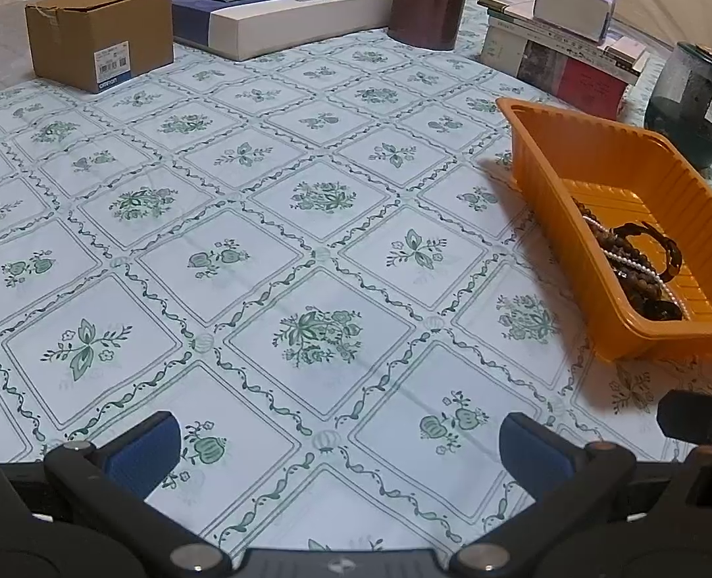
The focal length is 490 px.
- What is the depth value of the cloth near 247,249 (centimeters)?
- 30.6 centimeters
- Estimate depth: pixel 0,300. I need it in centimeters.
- 24.2 centimeters
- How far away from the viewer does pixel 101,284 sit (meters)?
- 0.267 meters
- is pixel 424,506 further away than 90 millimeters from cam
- yes
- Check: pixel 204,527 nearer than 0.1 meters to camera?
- no
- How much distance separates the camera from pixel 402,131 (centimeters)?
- 45.1 centimeters
